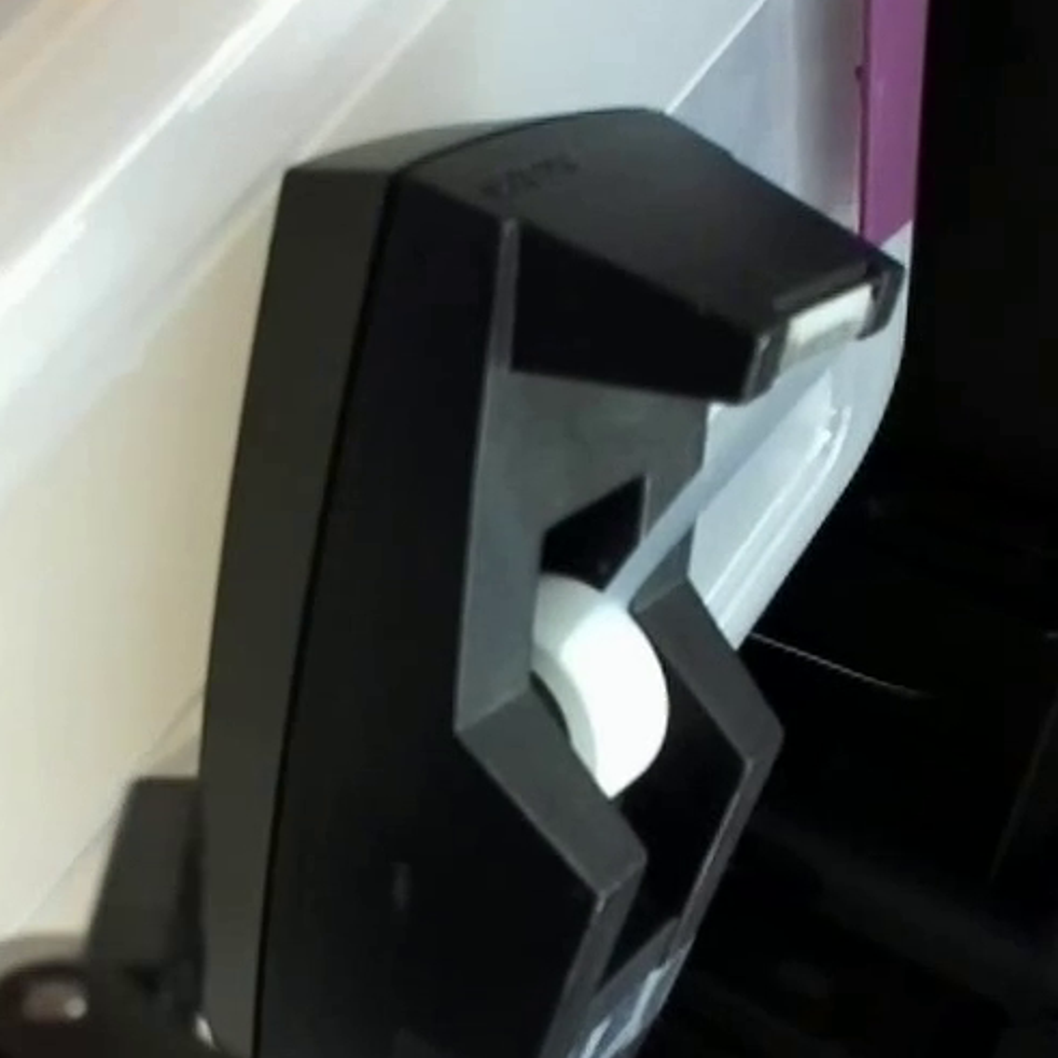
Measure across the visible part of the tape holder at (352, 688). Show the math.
Physical size ≈ 8.9 cm
Opposite edges: (223, 549), (765, 701)
Size in the image = √((765 - 223)² + (701 - 549)²) = 563 px
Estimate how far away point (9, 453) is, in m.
0.183
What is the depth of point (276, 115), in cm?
19.5
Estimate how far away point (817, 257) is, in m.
0.192
